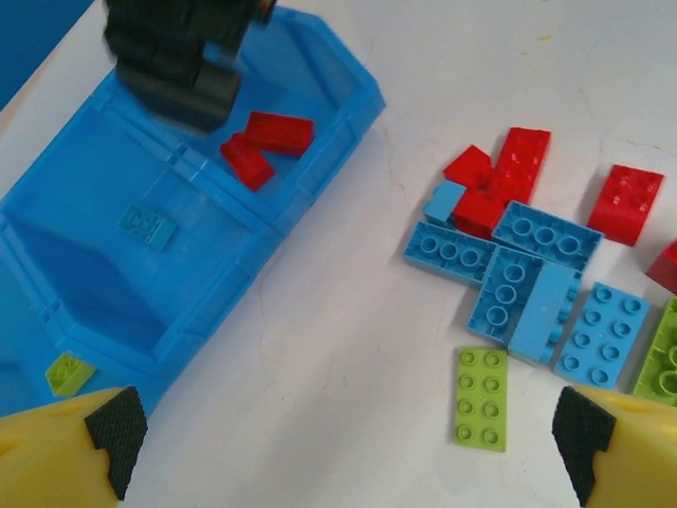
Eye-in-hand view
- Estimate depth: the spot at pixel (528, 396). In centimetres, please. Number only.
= 27.0
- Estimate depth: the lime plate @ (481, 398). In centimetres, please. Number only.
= 27.3
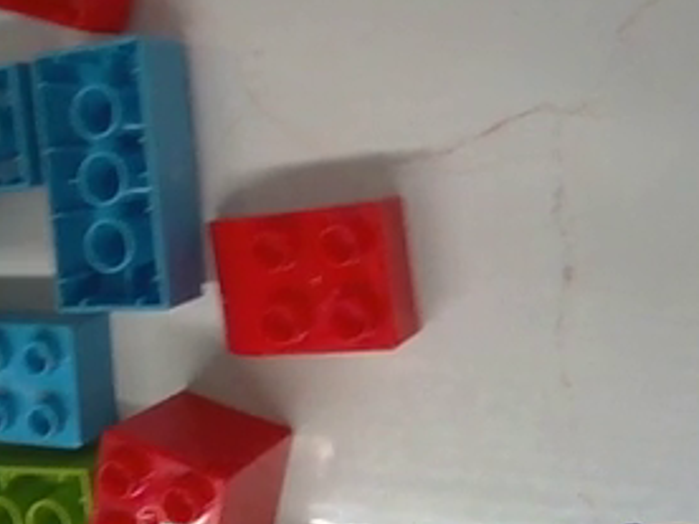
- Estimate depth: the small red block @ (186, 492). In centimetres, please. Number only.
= 21.0
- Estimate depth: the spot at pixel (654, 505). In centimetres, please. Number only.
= 22.1
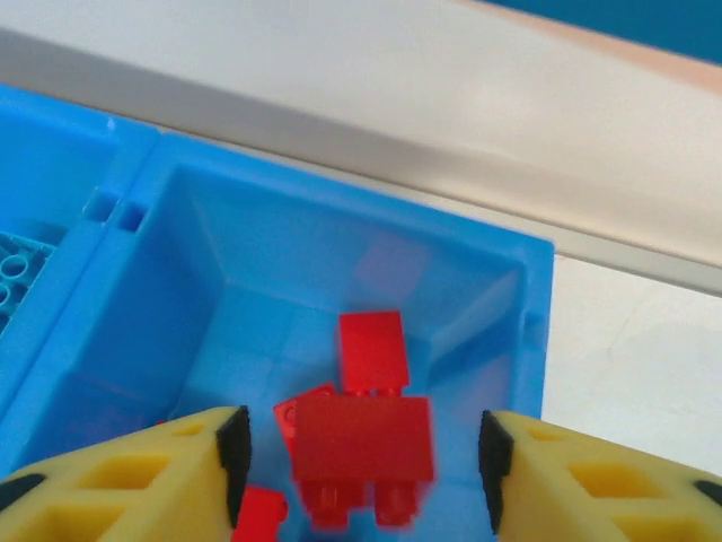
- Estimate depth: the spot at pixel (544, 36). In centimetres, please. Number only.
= 20.5
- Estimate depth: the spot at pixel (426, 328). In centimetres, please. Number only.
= 23.8
